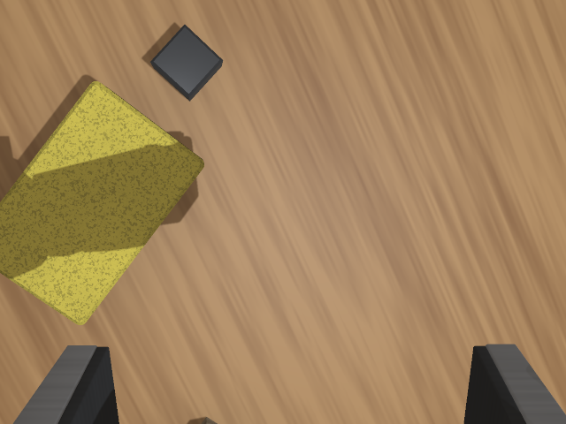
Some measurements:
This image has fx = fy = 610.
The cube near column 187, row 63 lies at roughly 0.317 m from the camera.
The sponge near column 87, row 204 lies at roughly 0.305 m from the camera.
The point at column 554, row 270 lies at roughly 0.386 m from the camera.
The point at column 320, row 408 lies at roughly 0.374 m from the camera.
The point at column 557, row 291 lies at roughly 0.388 m from the camera.
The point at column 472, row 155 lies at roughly 0.371 m from the camera.
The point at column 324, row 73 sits 0.354 m from the camera.
